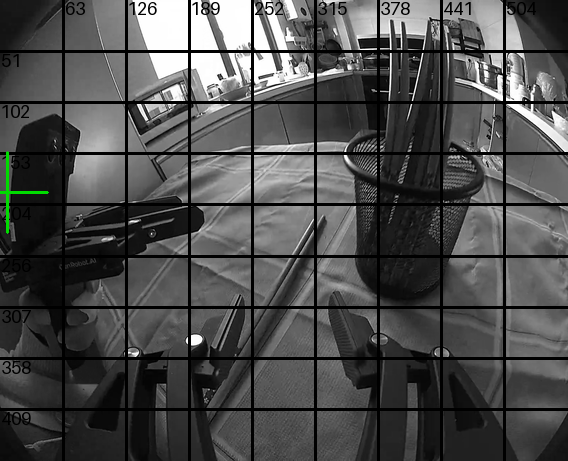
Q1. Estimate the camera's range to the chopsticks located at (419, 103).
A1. 109 mm

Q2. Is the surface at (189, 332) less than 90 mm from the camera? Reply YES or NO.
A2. NO

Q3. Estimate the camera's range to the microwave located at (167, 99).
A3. 667 mm

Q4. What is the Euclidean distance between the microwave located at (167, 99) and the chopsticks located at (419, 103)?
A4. 965 mm

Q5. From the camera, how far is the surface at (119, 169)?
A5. 442 mm

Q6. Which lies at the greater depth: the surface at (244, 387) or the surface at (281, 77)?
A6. the surface at (281, 77)

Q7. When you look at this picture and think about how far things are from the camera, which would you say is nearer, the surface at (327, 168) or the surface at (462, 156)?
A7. the surface at (462, 156)

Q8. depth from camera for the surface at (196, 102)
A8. 755 mm

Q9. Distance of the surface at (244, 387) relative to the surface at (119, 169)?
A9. 610 mm

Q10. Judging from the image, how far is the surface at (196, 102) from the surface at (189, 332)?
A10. 976 mm

